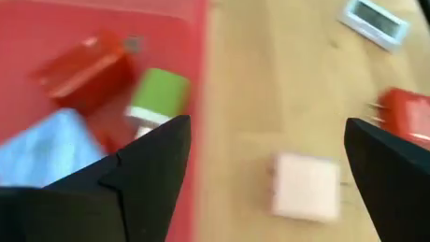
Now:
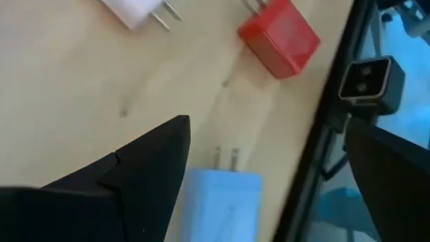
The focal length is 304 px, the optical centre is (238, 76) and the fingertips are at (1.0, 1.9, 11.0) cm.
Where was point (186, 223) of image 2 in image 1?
out of view
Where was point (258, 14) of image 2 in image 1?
[386, 121]
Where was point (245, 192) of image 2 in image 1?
out of view
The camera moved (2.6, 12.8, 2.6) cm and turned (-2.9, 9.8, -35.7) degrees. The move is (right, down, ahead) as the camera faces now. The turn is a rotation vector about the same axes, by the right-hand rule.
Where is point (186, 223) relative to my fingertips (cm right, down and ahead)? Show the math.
Match in image 1: out of view, so can't triangulate
Depth ~ 18.1 cm
Right of the camera = (x - centre x) * depth / focal length = (186 - 238) * 18.1 / 304 = -3.1 cm
Down from the camera = (y - centre y) * depth / focal length = (223 - 76) * 18.1 / 304 = 8.8 cm
From the fingertips = (right, down, depth) - fingertips = (-3.1, 8.8, 18.1) - (1.0, 1.9, 11.0) = (-4.1, 6.9, 7.1) cm
Is that point where the fingertips would close? no
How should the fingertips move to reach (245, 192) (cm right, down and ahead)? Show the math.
Match in image 1: out of view, so can't triangulate
Depth ~ 19.2 cm
Right of the camera = (x - centre x) * depth / focal length = (245 - 238) * 19.2 / 304 = 0.4 cm
Down from the camera = (y - centre y) * depth / focal length = (192 - 76) * 19.2 / 304 = 7.3 cm
From the fingertips = (right, down, depth) - fingertips = (0.4, 7.3, 19.2) - (1.0, 1.9, 11.0) = (-0.6, 5.4, 8.2) cm
Is that point where the fingertips would close? no
